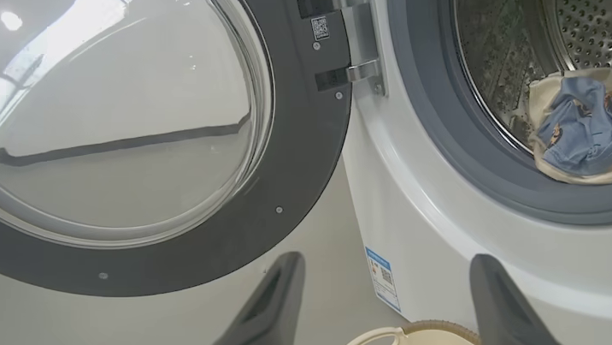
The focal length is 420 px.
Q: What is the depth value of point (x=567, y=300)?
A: 35 cm
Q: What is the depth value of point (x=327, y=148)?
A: 50 cm
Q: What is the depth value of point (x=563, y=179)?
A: 37 cm
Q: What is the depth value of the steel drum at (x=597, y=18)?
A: 59 cm
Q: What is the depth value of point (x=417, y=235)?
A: 52 cm
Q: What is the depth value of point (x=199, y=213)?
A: 50 cm
